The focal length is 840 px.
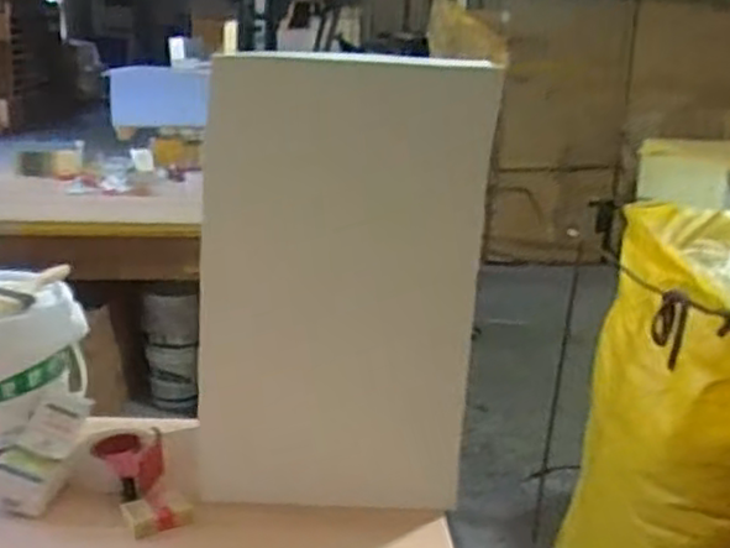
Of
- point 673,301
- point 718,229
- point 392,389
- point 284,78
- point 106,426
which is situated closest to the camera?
point 284,78

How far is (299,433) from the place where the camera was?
1.208 m

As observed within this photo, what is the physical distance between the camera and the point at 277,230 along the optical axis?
1153mm

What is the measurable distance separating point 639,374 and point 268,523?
3.550 ft

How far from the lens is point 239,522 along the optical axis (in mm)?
1158

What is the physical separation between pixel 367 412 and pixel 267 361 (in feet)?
0.524

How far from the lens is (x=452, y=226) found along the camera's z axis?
1.122 m

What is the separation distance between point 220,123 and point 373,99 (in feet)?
0.670

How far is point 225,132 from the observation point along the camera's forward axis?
1096 millimetres

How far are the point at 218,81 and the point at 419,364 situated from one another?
471 mm

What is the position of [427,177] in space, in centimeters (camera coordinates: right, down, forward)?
(8.3, -12.8, 112.0)

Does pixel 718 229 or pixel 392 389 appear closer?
pixel 392 389

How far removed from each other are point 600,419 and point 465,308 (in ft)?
3.228

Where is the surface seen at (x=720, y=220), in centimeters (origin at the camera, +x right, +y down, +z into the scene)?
(93.0, -14.0, 226.4)

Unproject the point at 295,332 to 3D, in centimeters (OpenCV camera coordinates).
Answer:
(-9.8, 8.2, 117.7)

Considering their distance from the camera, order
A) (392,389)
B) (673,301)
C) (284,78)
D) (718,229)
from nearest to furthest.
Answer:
(284,78) → (392,389) → (673,301) → (718,229)

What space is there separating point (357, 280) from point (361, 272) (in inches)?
0.48

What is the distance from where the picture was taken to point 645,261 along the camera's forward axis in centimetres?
188.8

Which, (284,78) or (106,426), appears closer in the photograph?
(284,78)

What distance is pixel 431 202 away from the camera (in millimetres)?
1127

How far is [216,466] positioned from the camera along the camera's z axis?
1.199 metres

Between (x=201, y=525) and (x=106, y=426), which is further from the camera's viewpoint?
(x=106, y=426)

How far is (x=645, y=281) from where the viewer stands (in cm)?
180.4
